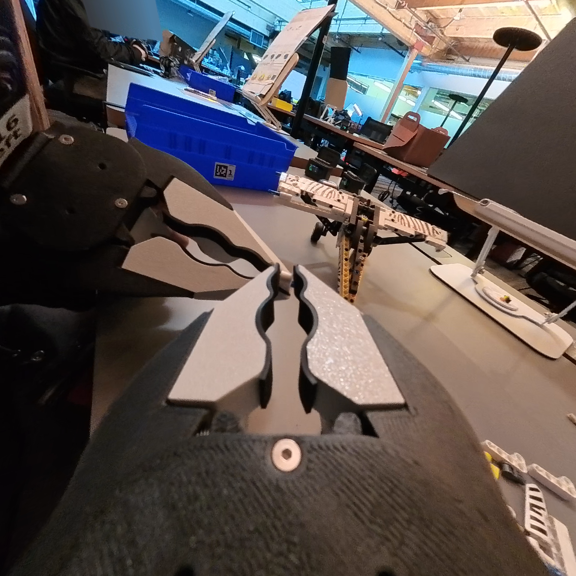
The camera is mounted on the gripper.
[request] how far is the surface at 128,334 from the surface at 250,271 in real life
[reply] approx 14.7 cm
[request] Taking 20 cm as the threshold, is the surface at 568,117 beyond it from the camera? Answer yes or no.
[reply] Yes
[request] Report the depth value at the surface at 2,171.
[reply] The depth is 11.6 cm.
